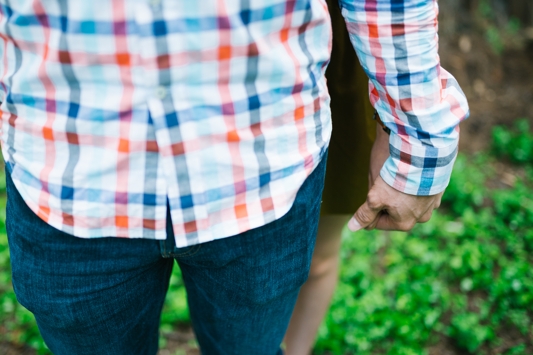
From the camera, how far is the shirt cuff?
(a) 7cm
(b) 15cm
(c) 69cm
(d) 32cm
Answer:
(c)
